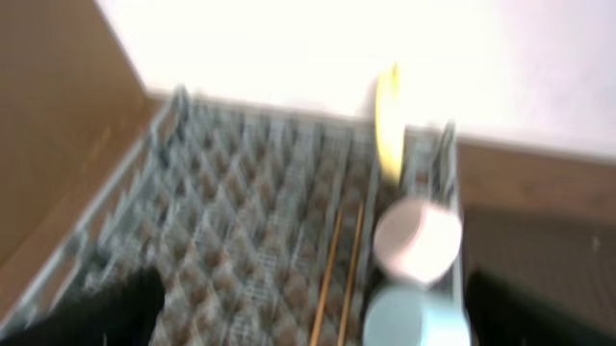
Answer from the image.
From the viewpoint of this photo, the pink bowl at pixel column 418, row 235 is 36.4 centimetres away.
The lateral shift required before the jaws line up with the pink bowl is 12.6 centimetres to the right.
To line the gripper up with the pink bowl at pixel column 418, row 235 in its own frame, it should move 12.6 centimetres to the right and 15.3 centimetres down.
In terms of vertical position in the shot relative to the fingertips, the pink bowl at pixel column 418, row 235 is further up.
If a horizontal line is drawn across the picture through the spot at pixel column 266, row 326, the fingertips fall above it.
